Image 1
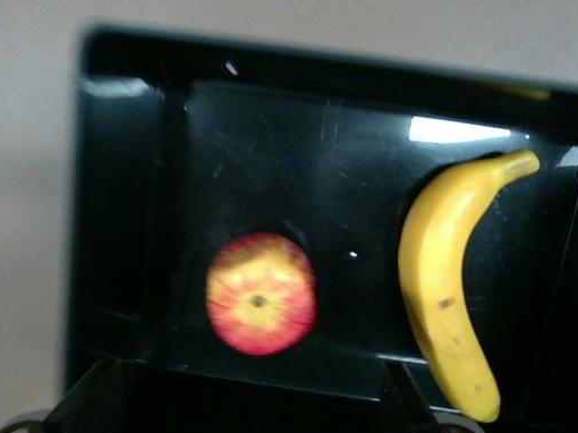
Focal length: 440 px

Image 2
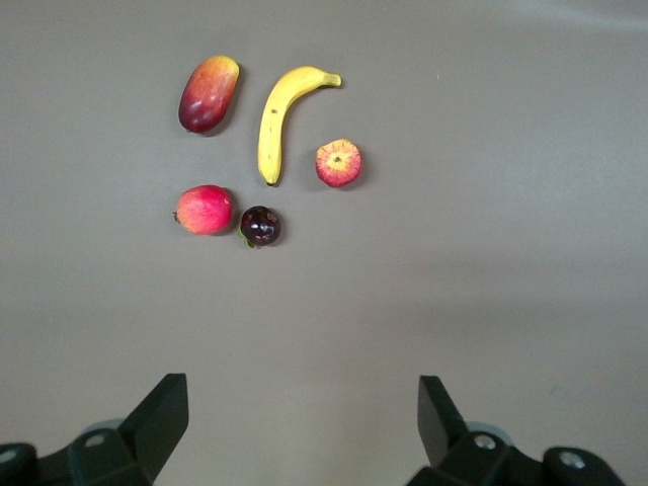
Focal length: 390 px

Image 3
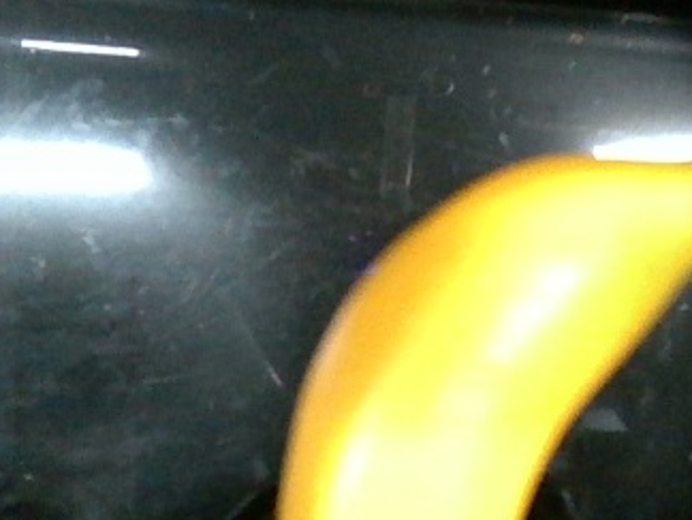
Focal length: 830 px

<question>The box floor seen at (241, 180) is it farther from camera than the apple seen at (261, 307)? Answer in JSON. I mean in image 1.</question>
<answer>{"value": true}</answer>
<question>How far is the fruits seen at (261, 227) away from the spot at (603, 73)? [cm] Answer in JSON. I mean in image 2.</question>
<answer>{"value_cm": 55.9}</answer>
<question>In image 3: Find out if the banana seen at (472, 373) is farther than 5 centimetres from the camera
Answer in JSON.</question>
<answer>{"value": true}</answer>
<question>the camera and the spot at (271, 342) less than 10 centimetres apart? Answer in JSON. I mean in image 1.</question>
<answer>{"value": false}</answer>
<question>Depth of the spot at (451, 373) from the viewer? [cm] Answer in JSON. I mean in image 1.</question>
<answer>{"value_cm": 29.0}</answer>
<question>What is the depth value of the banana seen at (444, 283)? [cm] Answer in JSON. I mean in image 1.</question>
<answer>{"value_cm": 27.9}</answer>
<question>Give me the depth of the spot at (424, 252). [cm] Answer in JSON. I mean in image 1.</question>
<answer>{"value_cm": 27.9}</answer>
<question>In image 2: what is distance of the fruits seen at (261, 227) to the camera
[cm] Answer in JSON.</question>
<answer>{"value_cm": 57.6}</answer>
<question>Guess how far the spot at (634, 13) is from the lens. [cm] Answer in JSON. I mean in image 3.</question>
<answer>{"value_cm": 14.7}</answer>
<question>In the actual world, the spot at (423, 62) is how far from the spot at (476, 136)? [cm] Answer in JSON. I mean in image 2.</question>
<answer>{"value_cm": 13.8}</answer>
